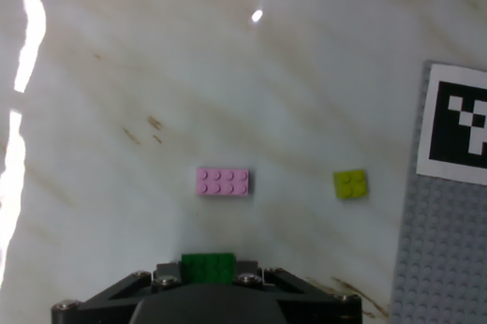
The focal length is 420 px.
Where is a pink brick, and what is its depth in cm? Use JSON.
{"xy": [223, 182], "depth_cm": 25.7}
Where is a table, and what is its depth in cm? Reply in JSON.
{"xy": [127, 90], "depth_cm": 26.6}
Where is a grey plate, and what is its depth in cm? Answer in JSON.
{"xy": [454, 258], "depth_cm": 26.6}
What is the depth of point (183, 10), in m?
0.269
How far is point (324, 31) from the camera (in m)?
0.272
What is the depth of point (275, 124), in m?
0.268
